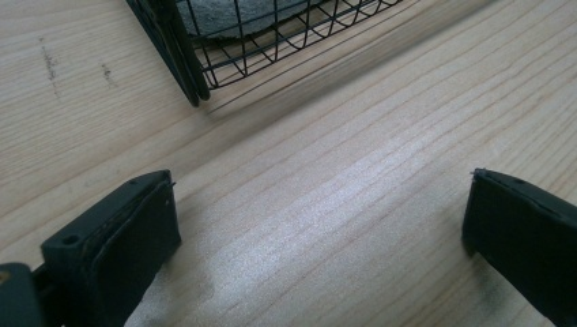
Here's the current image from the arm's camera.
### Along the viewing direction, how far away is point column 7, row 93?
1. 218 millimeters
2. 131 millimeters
2

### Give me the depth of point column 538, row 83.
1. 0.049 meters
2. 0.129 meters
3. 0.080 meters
2

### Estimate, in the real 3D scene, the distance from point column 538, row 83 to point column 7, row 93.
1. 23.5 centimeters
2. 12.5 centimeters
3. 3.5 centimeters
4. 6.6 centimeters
1

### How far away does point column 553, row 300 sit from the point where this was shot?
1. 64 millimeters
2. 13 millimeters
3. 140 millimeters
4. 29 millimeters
1

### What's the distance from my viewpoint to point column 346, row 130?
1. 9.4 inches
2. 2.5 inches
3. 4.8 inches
3

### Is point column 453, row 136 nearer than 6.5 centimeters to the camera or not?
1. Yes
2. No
2

